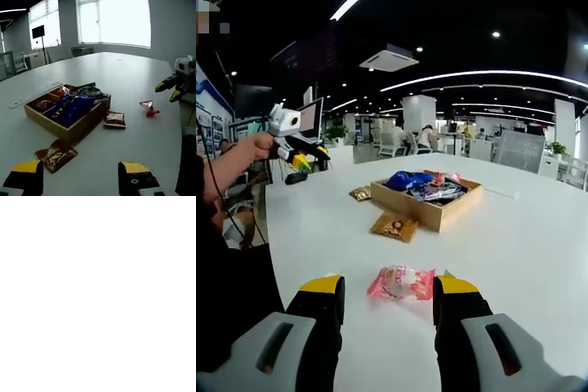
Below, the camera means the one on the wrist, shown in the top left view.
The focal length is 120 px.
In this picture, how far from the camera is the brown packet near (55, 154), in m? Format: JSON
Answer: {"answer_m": 0.212}
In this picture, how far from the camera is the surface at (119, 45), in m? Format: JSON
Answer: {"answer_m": 2.312}
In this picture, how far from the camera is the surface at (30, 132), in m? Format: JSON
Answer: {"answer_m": 0.274}
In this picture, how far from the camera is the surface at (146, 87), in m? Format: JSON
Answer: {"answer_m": 0.570}
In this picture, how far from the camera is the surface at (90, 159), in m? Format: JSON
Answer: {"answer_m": 0.219}
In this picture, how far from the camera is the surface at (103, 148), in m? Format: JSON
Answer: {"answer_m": 0.246}
